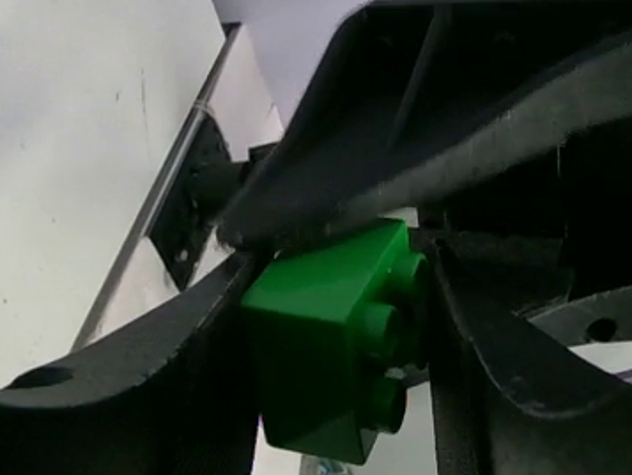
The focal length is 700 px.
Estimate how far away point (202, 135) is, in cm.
74.6
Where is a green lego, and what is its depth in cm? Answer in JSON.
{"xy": [331, 314], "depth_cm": 10.6}
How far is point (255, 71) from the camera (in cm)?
93.9
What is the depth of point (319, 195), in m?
0.12
